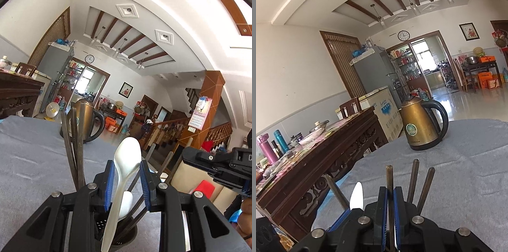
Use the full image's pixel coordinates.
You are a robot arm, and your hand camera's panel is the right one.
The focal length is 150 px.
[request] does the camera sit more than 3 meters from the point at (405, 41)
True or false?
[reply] true
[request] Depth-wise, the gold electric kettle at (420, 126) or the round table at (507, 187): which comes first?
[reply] the round table
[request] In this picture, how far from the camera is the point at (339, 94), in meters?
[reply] 2.505 meters
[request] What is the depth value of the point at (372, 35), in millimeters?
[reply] 4323 millimeters
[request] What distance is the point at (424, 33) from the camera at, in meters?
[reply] 3.849 meters
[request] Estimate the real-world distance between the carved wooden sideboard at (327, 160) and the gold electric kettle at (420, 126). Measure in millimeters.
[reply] 441 millimeters
